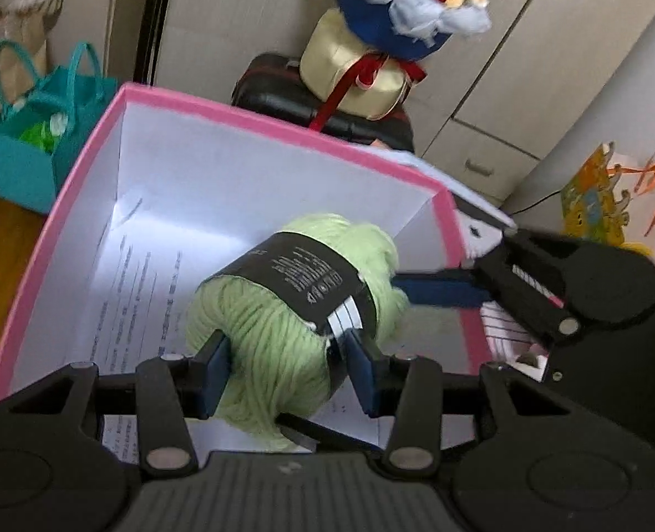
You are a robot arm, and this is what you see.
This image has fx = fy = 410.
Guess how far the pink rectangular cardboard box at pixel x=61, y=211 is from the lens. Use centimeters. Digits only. 14.3
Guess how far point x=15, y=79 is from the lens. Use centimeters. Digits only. 63.7
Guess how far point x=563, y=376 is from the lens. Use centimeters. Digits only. 11.3
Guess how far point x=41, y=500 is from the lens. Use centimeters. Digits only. 4.1
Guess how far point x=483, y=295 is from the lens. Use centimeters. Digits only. 16.8
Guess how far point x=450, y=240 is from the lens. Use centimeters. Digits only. 23.9
